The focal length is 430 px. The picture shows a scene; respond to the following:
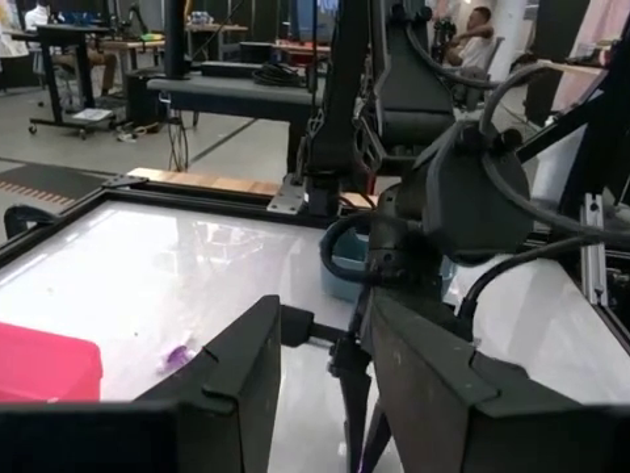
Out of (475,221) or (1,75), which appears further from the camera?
(1,75)

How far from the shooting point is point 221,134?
4086 mm

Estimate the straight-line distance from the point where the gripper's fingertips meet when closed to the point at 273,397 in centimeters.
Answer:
2.9

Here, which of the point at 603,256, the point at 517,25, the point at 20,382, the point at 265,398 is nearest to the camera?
the point at 265,398

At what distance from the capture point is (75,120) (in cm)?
388.5

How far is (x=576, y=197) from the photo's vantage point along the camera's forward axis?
23.74 inches

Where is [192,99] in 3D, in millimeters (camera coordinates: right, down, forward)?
(-292, -325, 992)

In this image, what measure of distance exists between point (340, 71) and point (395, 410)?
0.507 meters

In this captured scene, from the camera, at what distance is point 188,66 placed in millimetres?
1074

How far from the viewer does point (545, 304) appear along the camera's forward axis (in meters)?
0.533

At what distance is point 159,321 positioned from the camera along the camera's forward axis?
434mm

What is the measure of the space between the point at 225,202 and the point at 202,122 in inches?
157.79

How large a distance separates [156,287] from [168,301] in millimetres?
35

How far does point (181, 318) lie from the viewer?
0.442 m

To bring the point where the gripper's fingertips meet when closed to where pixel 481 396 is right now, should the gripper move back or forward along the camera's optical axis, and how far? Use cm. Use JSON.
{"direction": "back", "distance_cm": 4.8}

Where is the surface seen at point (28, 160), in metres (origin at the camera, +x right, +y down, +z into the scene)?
(-2.277, -0.599, 3.215)

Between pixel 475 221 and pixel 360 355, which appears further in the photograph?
pixel 360 355

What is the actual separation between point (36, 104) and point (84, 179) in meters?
2.666

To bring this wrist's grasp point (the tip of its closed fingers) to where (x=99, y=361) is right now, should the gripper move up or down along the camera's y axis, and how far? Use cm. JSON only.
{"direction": "down", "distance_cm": 7.2}

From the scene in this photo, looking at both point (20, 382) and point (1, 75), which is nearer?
point (20, 382)

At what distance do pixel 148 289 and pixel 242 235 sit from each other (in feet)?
0.572

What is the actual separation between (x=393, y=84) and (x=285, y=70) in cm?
78.4

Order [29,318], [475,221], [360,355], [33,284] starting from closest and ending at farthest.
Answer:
[475,221]
[360,355]
[29,318]
[33,284]

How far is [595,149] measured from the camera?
571 mm

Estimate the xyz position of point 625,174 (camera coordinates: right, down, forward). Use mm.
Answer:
(2167, -436, 3096)

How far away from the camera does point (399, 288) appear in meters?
0.280

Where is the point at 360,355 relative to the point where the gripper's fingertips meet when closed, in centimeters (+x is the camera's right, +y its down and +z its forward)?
(2.7, 6.1, 18.2)
